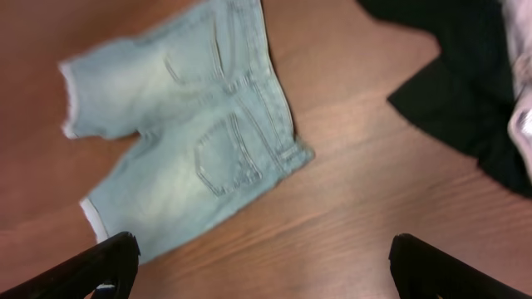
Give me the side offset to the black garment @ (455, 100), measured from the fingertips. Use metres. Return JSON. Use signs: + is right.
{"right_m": 0.268}
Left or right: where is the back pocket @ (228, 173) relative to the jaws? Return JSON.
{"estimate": "left"}
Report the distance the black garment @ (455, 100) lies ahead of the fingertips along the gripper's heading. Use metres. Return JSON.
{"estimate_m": 0.301}
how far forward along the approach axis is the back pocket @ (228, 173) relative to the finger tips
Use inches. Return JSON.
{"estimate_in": 14.7}
